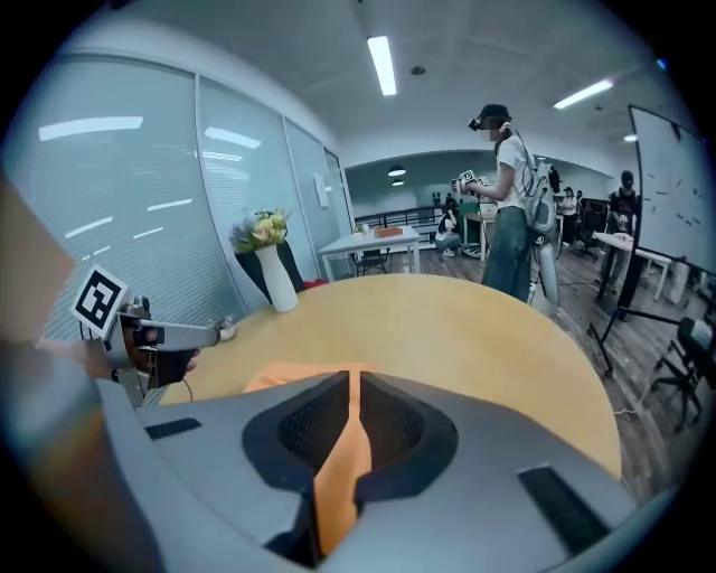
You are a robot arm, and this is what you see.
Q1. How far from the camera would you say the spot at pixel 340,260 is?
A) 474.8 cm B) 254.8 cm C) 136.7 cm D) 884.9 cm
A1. B

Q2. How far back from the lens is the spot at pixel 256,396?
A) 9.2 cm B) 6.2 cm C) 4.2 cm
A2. B

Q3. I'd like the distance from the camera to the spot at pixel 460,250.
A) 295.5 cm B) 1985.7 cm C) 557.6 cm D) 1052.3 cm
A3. A

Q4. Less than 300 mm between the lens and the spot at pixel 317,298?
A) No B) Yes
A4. A

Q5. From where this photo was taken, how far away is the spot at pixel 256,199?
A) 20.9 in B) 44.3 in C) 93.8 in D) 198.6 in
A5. B

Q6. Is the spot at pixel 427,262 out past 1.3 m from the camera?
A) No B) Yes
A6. B

